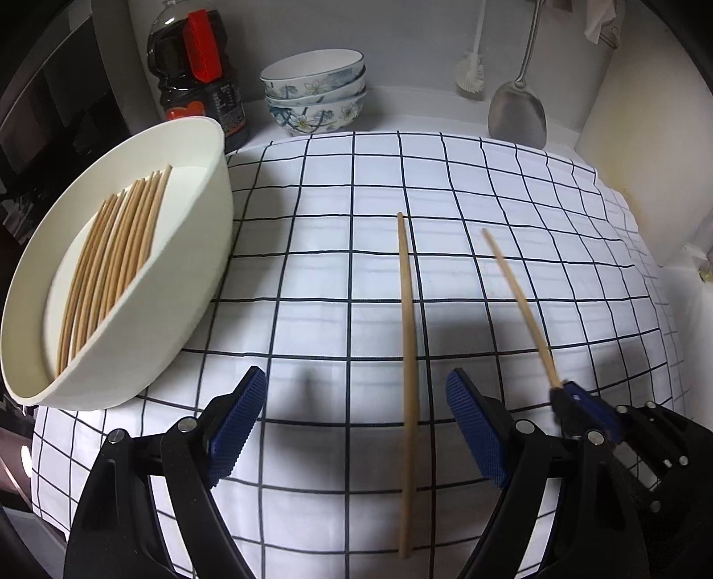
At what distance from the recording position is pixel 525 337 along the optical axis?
0.541ft

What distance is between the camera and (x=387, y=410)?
14.5 centimetres

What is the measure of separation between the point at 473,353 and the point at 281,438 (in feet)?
0.415

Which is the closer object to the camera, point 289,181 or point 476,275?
point 476,275

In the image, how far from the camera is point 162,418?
13.4cm

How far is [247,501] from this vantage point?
11.3cm

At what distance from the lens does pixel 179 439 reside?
0.061 meters

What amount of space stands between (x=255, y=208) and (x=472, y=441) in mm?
233

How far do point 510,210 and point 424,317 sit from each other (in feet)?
0.508

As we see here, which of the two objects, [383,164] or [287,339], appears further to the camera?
[383,164]

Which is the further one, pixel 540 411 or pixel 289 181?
pixel 289 181

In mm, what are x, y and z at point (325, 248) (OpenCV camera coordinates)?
(-23, -37, 201)

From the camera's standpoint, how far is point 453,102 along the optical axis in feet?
1.023

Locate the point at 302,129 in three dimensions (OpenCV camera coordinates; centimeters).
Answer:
(-6.0, -18.6, 25.7)

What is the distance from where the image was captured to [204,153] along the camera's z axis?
8.14 inches

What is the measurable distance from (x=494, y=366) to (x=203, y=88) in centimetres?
37.9

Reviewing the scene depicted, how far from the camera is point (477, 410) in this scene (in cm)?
8.3
